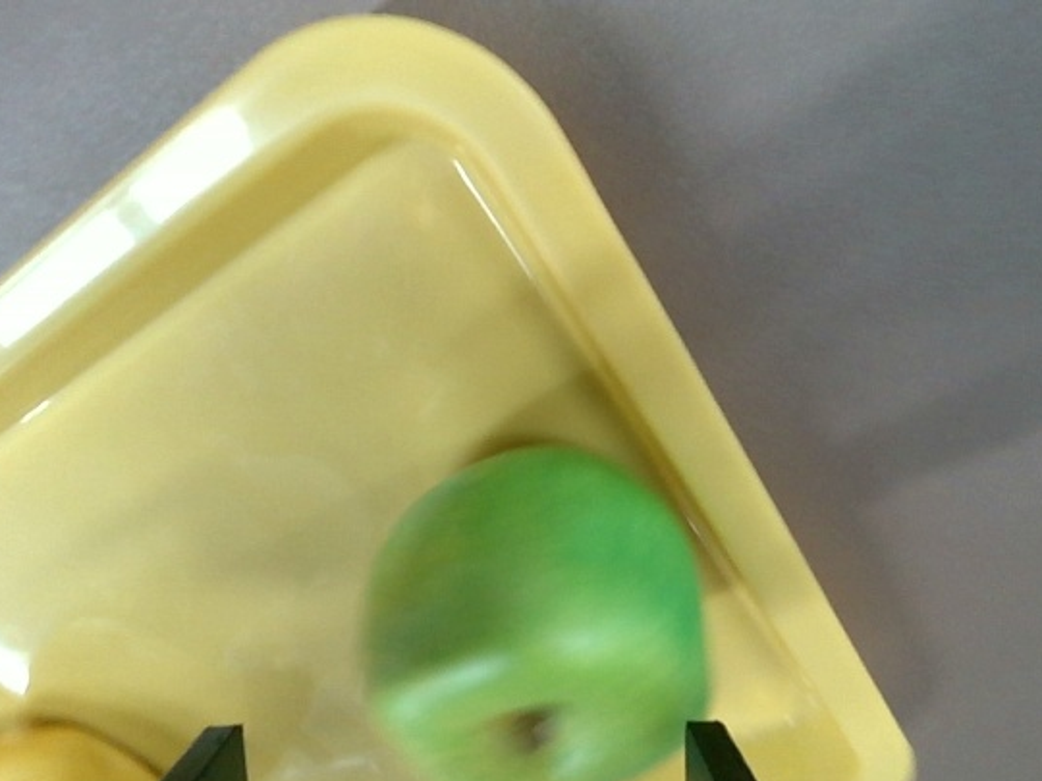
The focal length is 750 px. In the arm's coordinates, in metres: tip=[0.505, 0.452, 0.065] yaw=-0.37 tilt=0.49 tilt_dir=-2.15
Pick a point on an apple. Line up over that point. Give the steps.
Apple: at (539, 666)
Spot straight below the gripper: (469, 720)
Error right in the picture ~ 0.016 m
Error up in the picture ~ 0.017 m
Picture right, in the arm's axes = (cos(yaw), sin(yaw)) = (cos(-0.37), sin(-0.37)) = (0.932, -0.362)
Picture up, in the arm's axes = (-sin(yaw), cos(yaw)) = (0.362, 0.932)
Move = error right * picture right + error up * picture up = 0.016 * (0.932, -0.362) + 0.017 * (0.362, 0.932) = (0.021, 0.010) m
Goal = tip + move = (0.505, 0.452) + (0.021, 0.010) = (0.526, 0.462) m
Distance to move = sqrt(0.021**2 + 0.010**2) = 0.023 m
Lined up before moving (within 0.02 m)? 0.023 >= 0.02, so no
